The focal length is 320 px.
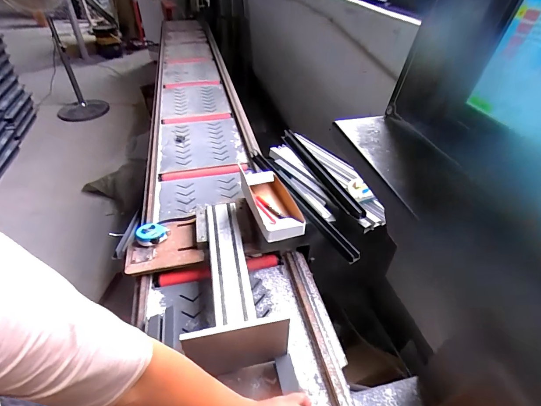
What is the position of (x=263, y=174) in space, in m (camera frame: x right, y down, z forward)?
(-0.020, -0.078, 0.863)

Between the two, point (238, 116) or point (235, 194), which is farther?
point (238, 116)

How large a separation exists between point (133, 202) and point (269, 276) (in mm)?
1547

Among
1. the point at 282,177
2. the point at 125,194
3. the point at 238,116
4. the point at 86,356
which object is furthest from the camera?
the point at 125,194

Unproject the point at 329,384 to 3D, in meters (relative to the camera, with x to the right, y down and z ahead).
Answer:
(0.110, 0.342, 0.599)

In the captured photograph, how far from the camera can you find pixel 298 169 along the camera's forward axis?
36.93 inches

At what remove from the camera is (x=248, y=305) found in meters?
0.69

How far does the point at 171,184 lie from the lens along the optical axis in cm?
110.8

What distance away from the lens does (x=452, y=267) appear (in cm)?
98.6

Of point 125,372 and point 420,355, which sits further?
point 420,355

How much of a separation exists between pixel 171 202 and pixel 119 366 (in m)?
0.76

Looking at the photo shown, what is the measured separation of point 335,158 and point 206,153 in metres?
0.55

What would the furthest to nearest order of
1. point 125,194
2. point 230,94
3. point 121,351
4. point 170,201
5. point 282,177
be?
1. point 125,194
2. point 230,94
3. point 170,201
4. point 282,177
5. point 121,351

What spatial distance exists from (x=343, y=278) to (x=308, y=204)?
0.50 metres

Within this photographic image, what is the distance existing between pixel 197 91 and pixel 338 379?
60.25 inches

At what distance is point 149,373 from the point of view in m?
0.35

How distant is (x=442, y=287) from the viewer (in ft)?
3.36

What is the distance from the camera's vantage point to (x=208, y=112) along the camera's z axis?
1.59 m

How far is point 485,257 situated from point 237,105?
1.26 meters

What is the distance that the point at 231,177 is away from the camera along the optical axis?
1130 mm

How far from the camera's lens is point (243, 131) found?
1420 mm

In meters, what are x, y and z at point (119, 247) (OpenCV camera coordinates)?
(-0.396, 0.115, 0.832)
